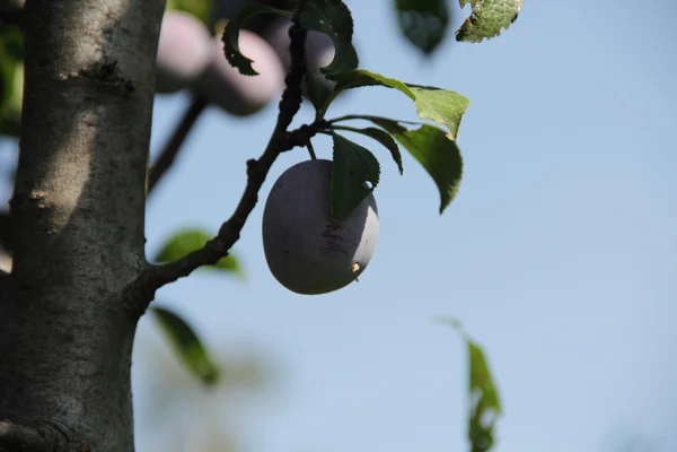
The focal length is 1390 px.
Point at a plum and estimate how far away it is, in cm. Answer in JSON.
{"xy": [315, 232], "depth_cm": 46.1}
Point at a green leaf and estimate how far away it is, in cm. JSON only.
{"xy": [421, 97], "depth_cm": 43.3}
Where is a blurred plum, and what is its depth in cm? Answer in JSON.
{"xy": [240, 85], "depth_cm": 69.0}
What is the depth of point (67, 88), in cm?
47.2
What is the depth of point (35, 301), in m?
0.450
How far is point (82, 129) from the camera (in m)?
0.469
